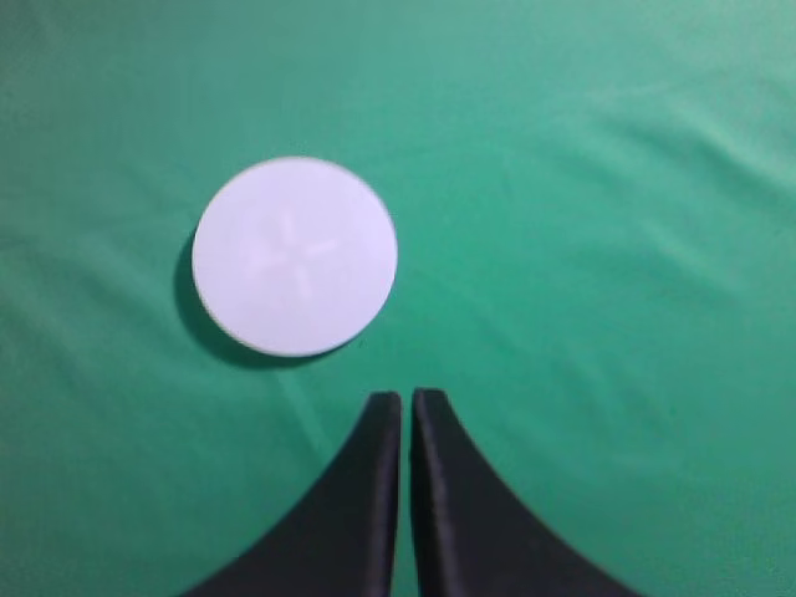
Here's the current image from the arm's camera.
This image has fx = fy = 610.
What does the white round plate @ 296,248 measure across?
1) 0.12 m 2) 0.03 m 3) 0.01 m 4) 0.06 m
1

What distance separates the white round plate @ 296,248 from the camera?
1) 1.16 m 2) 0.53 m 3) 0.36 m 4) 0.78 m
3

